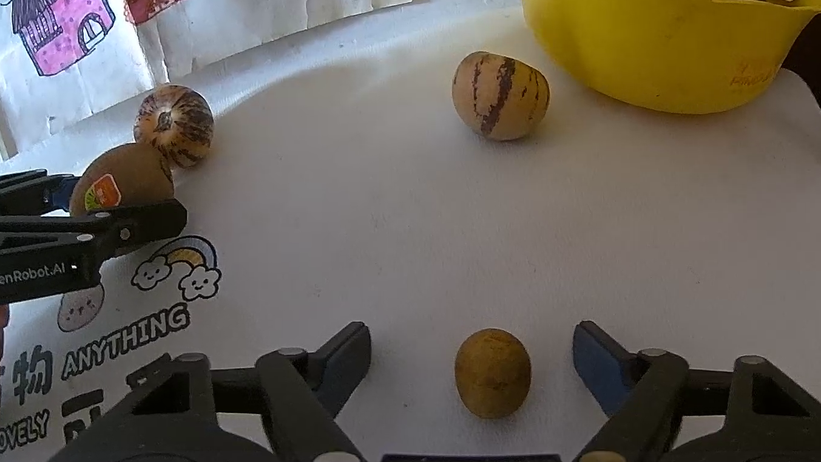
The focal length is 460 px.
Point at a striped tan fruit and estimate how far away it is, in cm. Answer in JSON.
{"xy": [500, 96], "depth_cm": 20.5}
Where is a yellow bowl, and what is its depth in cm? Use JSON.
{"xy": [635, 31], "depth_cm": 18.7}
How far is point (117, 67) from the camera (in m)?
0.212
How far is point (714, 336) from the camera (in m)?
0.161
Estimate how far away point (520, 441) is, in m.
0.142
